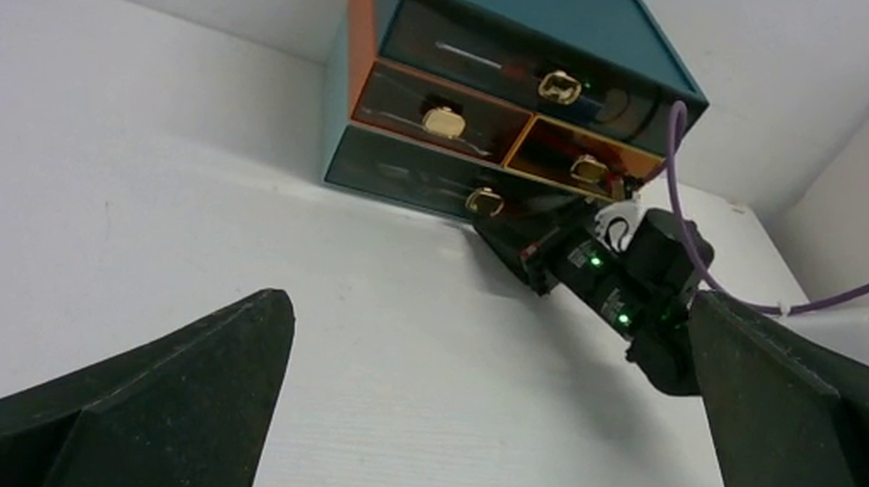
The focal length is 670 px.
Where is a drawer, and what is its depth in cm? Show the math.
Position in the image: (402, 101)
Opposite edges: (363, 88), (515, 139)
Size in pixels = √((515 − 363)² + (139 − 88)²) = 160 px
True size ≈ 14.6 cm
Depth = focal length × true size ÷ size in pixels = 670 × 14.6 ÷ 160 = 61.1 cm
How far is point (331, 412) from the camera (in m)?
0.49
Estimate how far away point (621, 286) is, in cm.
60.3
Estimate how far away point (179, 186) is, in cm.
57.3
